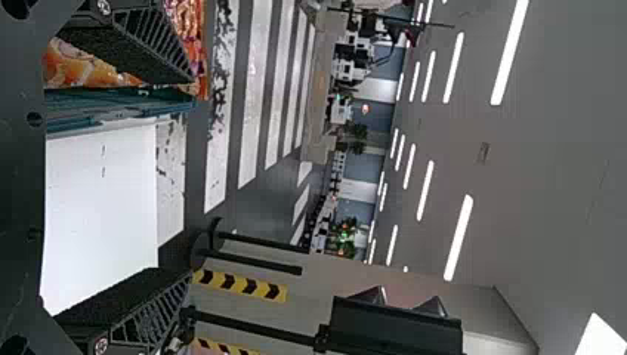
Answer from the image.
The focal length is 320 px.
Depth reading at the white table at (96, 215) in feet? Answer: 1.7 ft
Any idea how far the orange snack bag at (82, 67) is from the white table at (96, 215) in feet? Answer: 0.9 ft
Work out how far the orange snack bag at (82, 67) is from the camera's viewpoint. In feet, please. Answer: 1.2 ft
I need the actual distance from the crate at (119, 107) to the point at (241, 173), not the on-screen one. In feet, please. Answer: 10.2 ft
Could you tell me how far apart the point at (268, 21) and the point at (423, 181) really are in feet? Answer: 15.7 ft
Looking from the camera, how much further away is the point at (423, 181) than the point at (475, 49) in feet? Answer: 6.2 ft
